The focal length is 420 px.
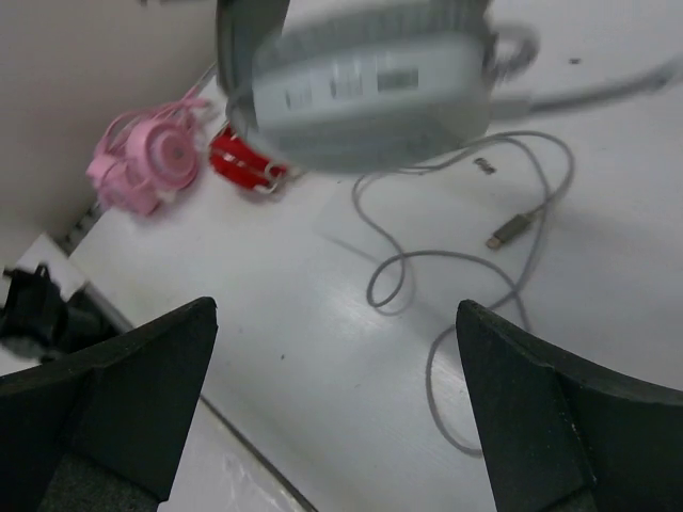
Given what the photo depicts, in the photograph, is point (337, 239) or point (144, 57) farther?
point (144, 57)

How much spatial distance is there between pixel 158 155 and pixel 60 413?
57.4 centimetres

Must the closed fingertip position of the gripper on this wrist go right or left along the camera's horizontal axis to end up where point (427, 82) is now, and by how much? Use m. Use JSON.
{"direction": "right", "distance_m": 0.033}

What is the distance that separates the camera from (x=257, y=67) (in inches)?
7.01

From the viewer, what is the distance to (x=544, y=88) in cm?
47.5

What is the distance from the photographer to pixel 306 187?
549mm

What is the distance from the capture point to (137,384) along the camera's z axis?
94mm

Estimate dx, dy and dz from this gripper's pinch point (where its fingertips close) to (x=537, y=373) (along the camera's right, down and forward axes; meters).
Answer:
(0.043, 0.005, -0.066)

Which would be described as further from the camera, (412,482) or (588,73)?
(588,73)

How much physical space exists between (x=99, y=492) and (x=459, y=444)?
330mm

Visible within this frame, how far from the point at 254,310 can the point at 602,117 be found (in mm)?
436

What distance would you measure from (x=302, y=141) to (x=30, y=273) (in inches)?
18.19

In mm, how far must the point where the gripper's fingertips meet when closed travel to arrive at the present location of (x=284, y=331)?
335

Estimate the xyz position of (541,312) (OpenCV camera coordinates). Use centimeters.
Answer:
(17.2, 5.3, 37.6)

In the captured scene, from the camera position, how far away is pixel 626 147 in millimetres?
409

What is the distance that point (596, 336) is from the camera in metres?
0.35

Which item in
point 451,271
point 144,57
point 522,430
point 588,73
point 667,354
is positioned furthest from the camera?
point 144,57

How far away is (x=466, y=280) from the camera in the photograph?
415mm

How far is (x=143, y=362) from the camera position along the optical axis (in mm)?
97

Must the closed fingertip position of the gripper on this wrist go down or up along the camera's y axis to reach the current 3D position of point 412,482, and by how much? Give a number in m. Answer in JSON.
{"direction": "down", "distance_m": 0.178}

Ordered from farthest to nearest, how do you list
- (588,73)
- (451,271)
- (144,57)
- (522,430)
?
(144,57)
(588,73)
(451,271)
(522,430)

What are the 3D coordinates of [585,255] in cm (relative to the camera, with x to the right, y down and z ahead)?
(21.5, 0.2, 38.2)

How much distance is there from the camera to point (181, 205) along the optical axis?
630 millimetres

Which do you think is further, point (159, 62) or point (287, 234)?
point (159, 62)

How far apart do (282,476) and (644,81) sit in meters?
0.54

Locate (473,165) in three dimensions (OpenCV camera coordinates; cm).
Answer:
(13.7, -9.7, 46.7)

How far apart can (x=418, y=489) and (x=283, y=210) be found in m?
0.35
